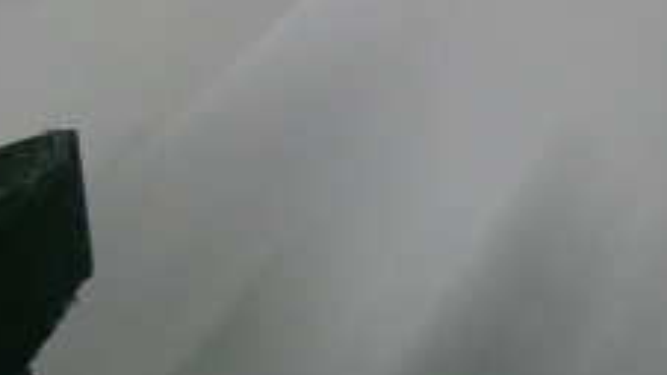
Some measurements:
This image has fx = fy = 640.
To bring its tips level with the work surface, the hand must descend 3.2 centimetres.
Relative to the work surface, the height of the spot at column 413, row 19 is 0.0 centimetres.
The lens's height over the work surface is 13.2 centimetres.
